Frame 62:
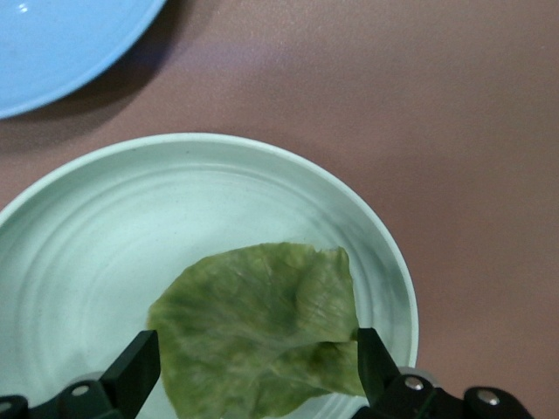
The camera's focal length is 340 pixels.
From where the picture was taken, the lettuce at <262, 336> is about 152 millimeters away.
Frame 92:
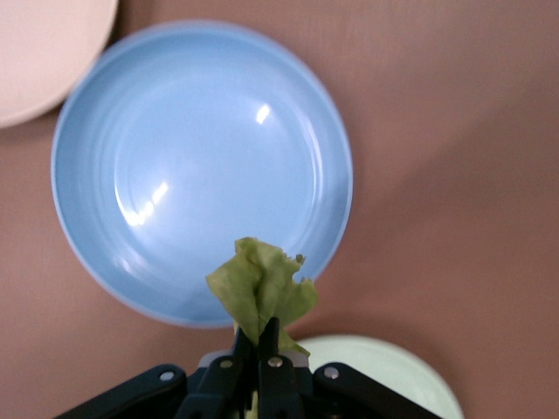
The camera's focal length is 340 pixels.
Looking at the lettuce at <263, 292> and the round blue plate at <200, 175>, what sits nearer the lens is the lettuce.
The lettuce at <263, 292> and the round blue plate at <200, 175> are 120 millimeters apart.
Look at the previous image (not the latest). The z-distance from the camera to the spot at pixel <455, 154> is 166 millimeters.
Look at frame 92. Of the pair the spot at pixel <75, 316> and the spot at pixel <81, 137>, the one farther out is the spot at pixel <75, 316>.
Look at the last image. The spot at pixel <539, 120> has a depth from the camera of 234 millimeters.
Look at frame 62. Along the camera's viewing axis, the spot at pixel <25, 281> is 142 millimeters out.
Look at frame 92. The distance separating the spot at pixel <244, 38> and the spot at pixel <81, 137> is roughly 125 millimeters.
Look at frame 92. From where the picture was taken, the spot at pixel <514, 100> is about 233 millimeters away.
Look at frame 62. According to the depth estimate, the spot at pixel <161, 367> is 154 millimeters from the camera.
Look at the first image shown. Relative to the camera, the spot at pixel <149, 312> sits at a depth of 152 millimeters.
